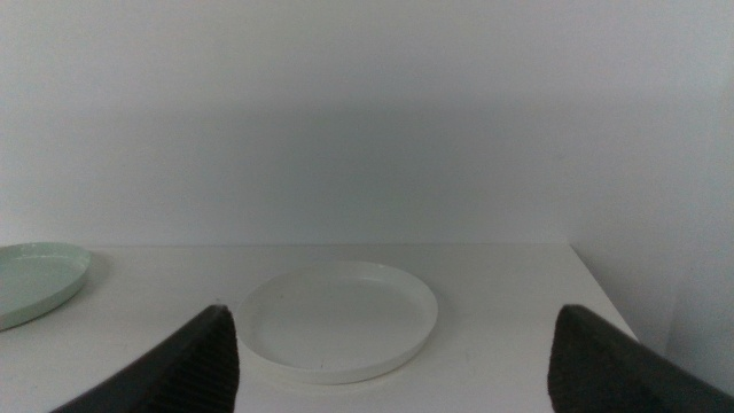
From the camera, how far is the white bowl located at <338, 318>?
~50.0 centimeters
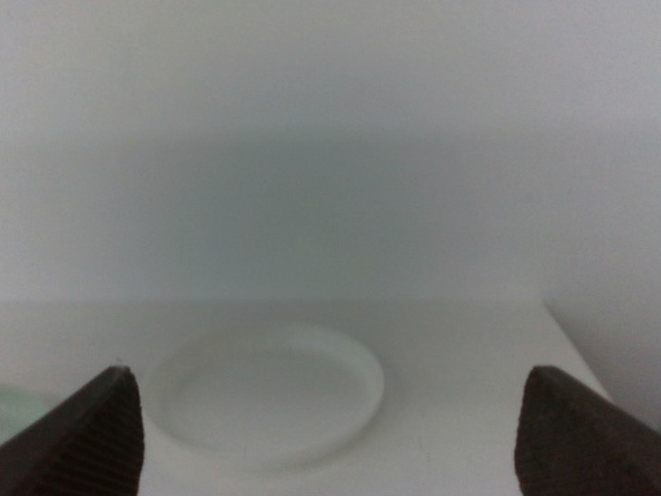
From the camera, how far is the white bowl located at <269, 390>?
~49.5 centimeters
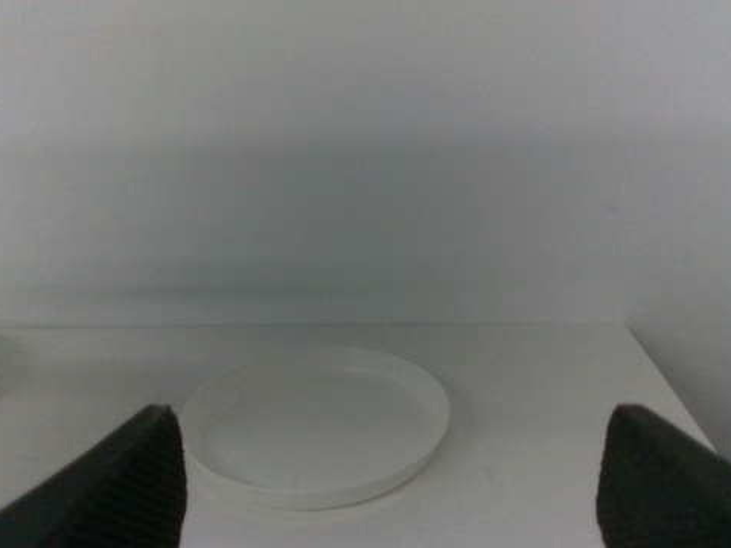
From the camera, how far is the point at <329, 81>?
~58.3 centimeters
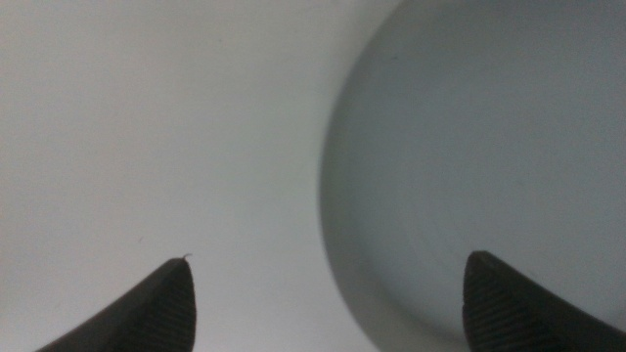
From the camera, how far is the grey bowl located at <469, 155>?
~17.6 centimeters
